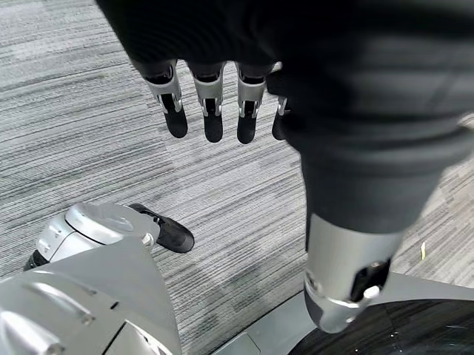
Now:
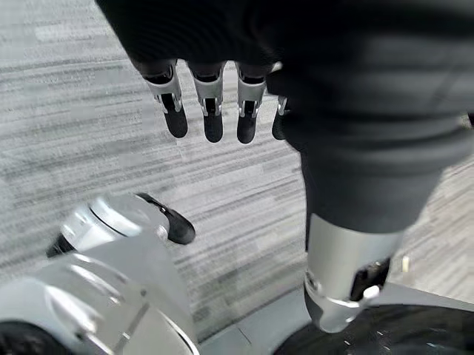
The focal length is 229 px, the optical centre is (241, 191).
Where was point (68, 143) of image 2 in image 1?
[55, 160]
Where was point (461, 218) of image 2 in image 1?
out of view
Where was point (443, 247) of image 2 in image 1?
[462, 229]
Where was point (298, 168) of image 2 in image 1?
[297, 164]
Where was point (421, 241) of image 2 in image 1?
[437, 225]
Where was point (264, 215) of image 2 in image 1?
[266, 214]
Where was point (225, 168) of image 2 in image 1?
[220, 169]
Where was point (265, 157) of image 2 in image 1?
[261, 154]
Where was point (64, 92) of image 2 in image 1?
[47, 108]
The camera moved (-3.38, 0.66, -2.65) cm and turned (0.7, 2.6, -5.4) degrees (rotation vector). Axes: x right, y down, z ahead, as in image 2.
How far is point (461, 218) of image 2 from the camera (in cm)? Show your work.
Same point in image 1: out of view, so can't triangulate
Estimated depth ~ 98.7 cm
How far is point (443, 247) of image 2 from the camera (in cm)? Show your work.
Same point in image 1: (462, 229)
Lens distortion: small
With the camera's turn undone = (462, 229) rotated by (-0.7, -2.6, 5.4) degrees = (439, 250)
Parallax in x = 439 - 443 = -4 px, too small to triangulate
Estimated depth ~ 92.7 cm
